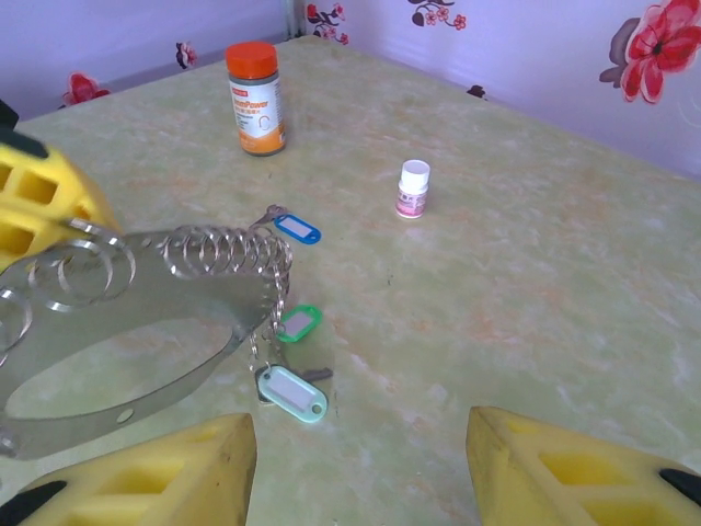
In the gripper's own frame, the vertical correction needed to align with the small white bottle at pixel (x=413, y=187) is 3.0 cm down.
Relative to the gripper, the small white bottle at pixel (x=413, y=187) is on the right.
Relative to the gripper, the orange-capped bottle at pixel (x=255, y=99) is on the left.
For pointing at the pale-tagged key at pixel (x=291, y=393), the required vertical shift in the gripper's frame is down.
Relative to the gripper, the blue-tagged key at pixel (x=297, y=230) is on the left.
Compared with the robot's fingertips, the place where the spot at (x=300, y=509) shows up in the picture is lower.
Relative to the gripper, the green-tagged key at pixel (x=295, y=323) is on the left.
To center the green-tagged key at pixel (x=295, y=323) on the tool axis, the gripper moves 4.6 cm left and 10.4 cm down.
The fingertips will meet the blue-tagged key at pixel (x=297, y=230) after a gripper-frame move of 5.4 cm left, 6.6 cm down and 30.4 cm forward.
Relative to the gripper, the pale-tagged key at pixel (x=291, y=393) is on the left.
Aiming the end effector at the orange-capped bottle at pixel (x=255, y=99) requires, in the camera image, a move up.
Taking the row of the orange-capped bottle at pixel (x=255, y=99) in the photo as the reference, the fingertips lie below it.
